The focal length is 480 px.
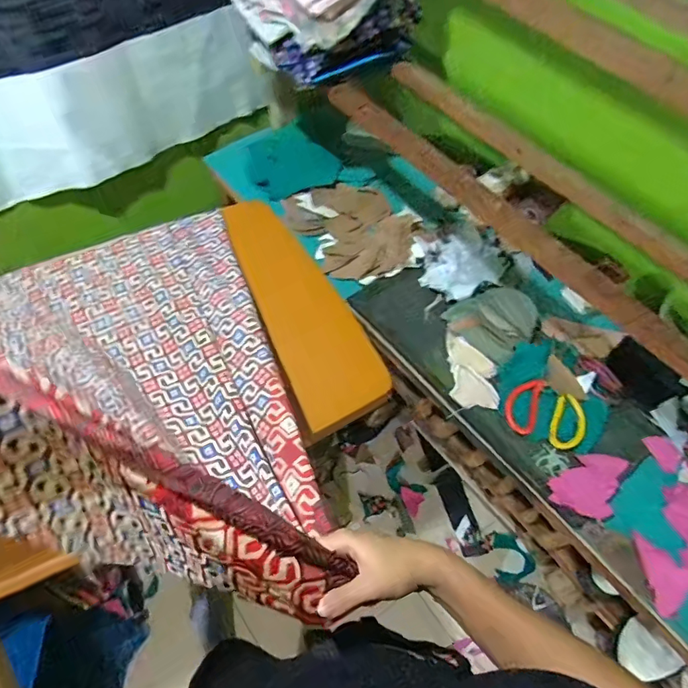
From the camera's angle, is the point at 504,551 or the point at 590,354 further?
the point at 504,551

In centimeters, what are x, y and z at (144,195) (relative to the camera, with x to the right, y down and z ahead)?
(-49.3, -36.1, 117.6)

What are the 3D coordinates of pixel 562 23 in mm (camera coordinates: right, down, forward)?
(319, -471, 794)

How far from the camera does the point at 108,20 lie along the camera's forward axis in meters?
0.909

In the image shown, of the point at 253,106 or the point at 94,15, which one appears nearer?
the point at 94,15

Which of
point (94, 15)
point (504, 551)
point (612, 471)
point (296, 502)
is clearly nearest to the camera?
point (296, 502)

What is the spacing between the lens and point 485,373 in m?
0.871

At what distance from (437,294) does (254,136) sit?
1.998ft

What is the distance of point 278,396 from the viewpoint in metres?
0.607

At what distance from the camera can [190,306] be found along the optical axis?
2.464 feet

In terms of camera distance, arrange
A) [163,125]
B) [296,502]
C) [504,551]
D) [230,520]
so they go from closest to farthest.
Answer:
[230,520] < [296,502] < [163,125] < [504,551]

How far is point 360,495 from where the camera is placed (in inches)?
53.66

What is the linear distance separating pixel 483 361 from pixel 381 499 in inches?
25.62

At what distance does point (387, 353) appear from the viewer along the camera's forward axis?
3.039 feet

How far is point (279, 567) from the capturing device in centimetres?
35.8

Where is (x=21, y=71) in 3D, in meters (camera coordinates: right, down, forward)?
(-0.579, -0.485, 0.857)

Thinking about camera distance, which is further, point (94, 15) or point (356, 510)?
point (356, 510)

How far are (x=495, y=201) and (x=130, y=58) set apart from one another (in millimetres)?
783

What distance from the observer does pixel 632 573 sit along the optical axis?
28.91 inches

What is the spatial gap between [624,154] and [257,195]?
724 millimetres

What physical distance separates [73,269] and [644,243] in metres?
0.910

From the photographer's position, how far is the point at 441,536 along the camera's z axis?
4.345ft

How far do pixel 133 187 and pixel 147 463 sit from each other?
3.441ft
